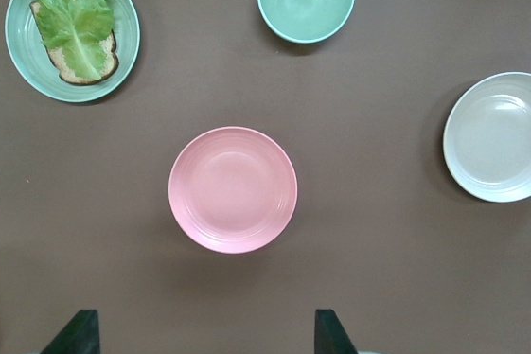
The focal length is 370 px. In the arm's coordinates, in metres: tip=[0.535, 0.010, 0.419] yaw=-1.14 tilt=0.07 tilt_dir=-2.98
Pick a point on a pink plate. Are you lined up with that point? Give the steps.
Pink plate: at (233, 184)
Going straight down, the gripper lands at: (229, 177)
Offset right in the image ≈ 0.006 m
Offset up in the image ≈ -0.011 m
Image right, in the arm's axes = (cos(yaw), sin(yaw)) = (cos(-1.14), sin(-1.14)) = (0.418, -0.909)
Image up, in the arm's axes = (-sin(yaw), cos(yaw)) = (0.909, 0.418)
Move = offset right * image right + offset up * image up = 0.006 * (0.418, -0.909) + (-0.011) * (0.909, 0.418) = (-0.007, -0.010) m
New position = tip + move = (0.535, 0.010) + (-0.007, -0.010) = (0.528, 0.000) m
Distance to move = sqrt((-0.007)^2 + (-0.010)^2) = 0.012 m
Lined up (within 0.02 m)? 0.012 < 0.02, so yes
